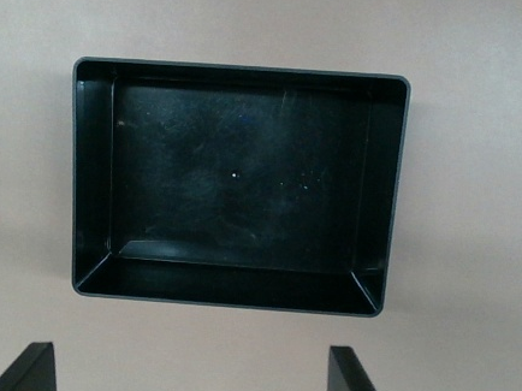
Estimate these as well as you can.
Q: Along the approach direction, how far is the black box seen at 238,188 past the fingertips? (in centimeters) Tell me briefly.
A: Something like 40.5 centimeters.
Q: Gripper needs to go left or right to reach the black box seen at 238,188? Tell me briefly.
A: The answer is right.
